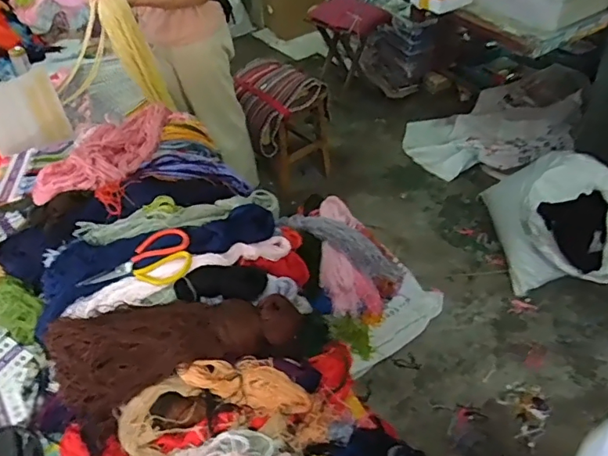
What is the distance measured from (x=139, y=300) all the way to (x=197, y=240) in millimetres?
141

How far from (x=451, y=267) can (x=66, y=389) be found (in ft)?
4.464

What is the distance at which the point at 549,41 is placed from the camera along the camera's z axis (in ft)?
4.720

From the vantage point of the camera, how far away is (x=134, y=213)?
96.2 cm

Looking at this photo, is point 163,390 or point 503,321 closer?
point 163,390

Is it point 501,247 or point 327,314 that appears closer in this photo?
point 327,314

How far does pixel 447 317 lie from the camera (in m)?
1.678

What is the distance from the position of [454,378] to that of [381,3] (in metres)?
1.726

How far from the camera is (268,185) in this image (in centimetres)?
220.3

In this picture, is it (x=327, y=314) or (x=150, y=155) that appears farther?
(x=327, y=314)

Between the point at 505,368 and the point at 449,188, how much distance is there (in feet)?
2.671

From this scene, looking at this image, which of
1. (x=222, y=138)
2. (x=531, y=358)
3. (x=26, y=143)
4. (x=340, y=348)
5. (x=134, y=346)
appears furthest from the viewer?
(x=222, y=138)

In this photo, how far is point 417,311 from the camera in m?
1.711

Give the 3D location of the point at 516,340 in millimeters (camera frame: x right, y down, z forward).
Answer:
(623, 332, 1573)

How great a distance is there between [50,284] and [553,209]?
4.525 feet

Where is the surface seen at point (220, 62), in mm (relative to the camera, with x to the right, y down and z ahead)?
(-277, -546, 1683)

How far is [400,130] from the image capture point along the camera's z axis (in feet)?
8.473

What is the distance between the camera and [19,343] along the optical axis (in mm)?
959

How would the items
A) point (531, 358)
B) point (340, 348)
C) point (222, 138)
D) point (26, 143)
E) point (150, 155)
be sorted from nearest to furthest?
1. point (340, 348)
2. point (150, 155)
3. point (26, 143)
4. point (531, 358)
5. point (222, 138)

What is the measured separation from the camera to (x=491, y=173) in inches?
82.41

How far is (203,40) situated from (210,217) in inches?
34.56

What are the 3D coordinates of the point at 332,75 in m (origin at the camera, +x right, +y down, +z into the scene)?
(0.147, -0.822, 2.802)

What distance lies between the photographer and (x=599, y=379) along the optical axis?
1.470m
